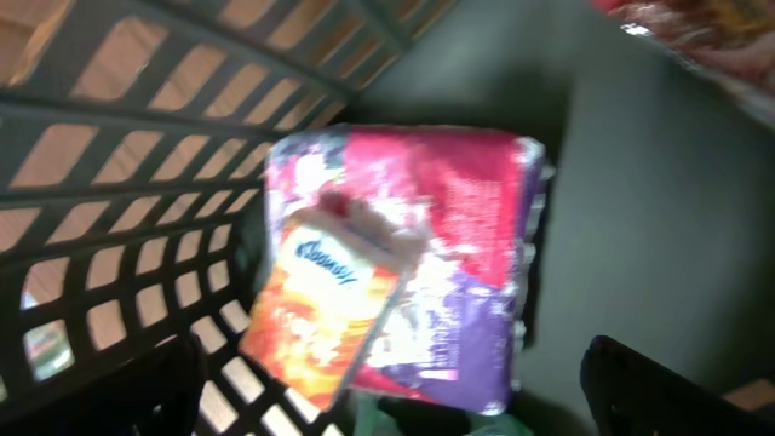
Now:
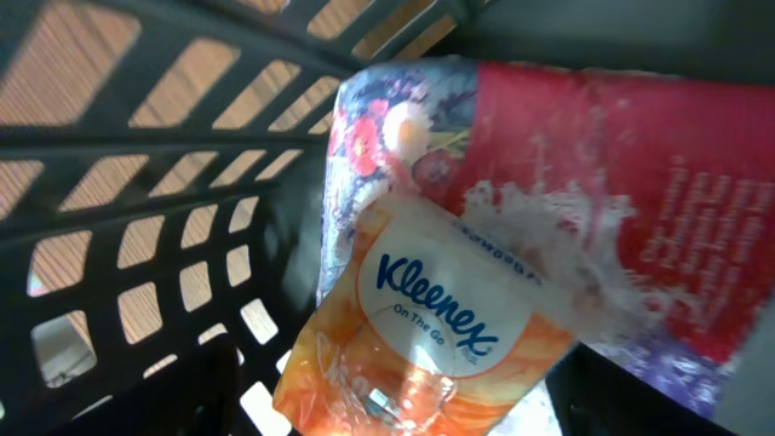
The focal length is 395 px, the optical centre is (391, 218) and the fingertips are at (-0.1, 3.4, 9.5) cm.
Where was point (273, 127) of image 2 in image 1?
[233, 175]
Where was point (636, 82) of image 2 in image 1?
[427, 136]
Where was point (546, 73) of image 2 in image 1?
[383, 133]
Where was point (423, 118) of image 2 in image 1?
[320, 162]
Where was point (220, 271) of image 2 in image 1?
[206, 279]
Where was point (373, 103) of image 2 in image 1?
[291, 156]
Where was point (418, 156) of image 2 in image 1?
[319, 185]
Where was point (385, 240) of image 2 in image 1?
[299, 231]
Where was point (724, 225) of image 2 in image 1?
[481, 206]
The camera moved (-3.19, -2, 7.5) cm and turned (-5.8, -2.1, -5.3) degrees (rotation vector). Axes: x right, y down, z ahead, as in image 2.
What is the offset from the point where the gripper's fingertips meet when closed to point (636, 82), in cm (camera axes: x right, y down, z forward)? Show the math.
Match in image 1: (427, 136)
Lens distortion: small
With the camera's turn undone = (427, 136) rotated by (5.8, 2.1, 5.3) degrees = (452, 97)
Parallax in x = 452 - 636 = -184 px
Pixels from centre = 452 - 391 = 61 px
Depth = (focal length × move right - pixels from centre × move ahead) / parallax = (395 × (-3.19) - 61 × 7.5) / (-184) = (-1260.05 - 457.5) / (-184) = -1717.55 / (-184) = 9.3 cm
Right of the camera = (x - centre x) × depth / focal length = (636 - 391) × 9.3 / 395 = 5.8 cm
Down from the camera = (y - centre y) × depth / focal length = (82 - 218) × 9.3 / 395 = -3.2 cm
From the fingertips = (right, down, depth) - fingertips = (5.8, -3.2, 9.3) - (-0.1, 3.4, 9.5) = (5.9, -6.6, -0.2) cm
If I closed now, would that point be between the fingertips? no
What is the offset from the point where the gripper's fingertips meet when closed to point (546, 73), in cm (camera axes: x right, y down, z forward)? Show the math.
Match in image 1: (383, 133)
Lens distortion: small
With the camera's turn undone = (383, 133) rotated by (5.8, 2.1, 5.3) degrees = (407, 90)
Parallax in x = 407 - 546 = -139 px
Pixels from centre = 407 - 391 = 16 px
Depth = (focal length × move right - pixels from centre × move ahead) / parallax = (395 × (-3.19) - 16 × 7.5) / (-139) = (-1260.05 - 120) / (-139) = -1380.05 / (-139) = 9.9 cm
Right of the camera = (x - centre x) × depth / focal length = (546 - 391) × 9.9 / 395 = 3.9 cm
Down from the camera = (y - centre y) × depth / focal length = (73 - 218) × 9.9 / 395 = -3.6 cm
From the fingertips = (right, down, depth) - fingertips = (3.9, -3.6, 9.9) - (-0.1, 3.4, 9.5) = (4.0, -7.0, 0.4) cm
If I closed now, would that point be between the fingertips? no
